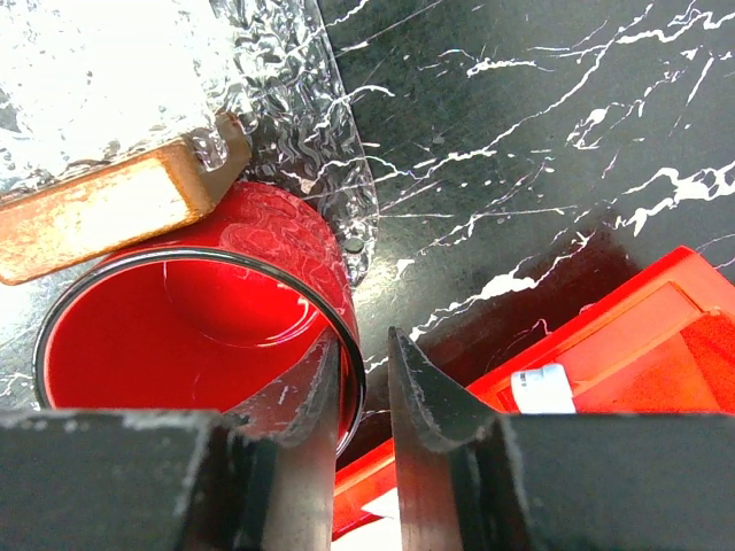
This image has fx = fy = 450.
Q: If the gripper were to line up with the red cup near (200, 312), would it shift left or right?
A: Left for the red cup near (200, 312).
Q: After a 2.1 cm push forward along its pointing axis, is the end effector still shy of the red cup near (200, 312)? (yes/no)
A: Yes
